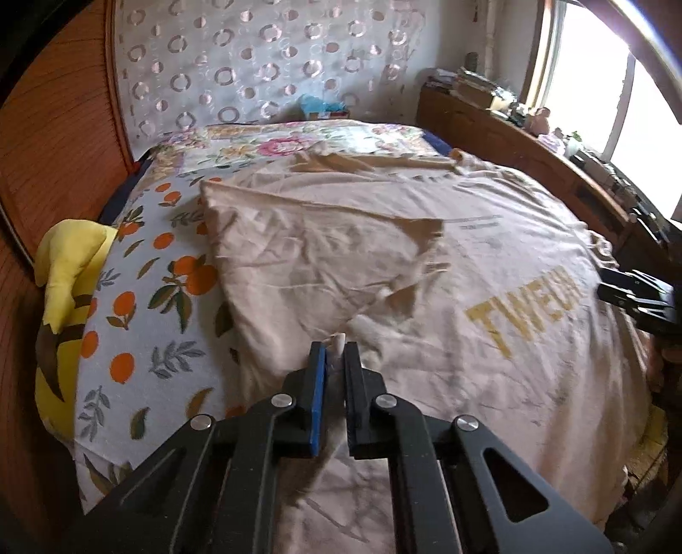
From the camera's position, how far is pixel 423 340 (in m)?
0.144

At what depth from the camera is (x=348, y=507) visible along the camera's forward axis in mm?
86

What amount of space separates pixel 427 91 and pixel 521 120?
2.524 ft

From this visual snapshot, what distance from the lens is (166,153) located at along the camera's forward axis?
77.5 cm

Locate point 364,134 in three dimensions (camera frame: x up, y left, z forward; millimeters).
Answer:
(703, -139, 1060)

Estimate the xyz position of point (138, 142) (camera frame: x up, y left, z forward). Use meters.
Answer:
(1.033, 1.383, 1.268)

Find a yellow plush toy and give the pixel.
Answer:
[64,273]

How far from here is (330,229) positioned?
0.195m

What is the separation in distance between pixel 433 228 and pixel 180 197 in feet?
0.786

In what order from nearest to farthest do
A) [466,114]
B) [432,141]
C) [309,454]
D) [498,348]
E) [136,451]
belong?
[309,454]
[136,451]
[498,348]
[432,141]
[466,114]

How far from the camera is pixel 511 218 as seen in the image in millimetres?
255

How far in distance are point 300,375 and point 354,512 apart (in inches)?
2.68

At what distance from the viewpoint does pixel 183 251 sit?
0.571 feet

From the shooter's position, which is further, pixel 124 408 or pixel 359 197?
pixel 359 197

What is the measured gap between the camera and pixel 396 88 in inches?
60.42

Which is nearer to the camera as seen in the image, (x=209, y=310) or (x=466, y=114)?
(x=209, y=310)

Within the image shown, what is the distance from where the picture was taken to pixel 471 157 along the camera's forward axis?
12.89 inches

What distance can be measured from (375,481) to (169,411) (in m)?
0.105

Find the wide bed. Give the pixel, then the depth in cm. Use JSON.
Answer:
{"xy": [141, 298], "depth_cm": 14.4}
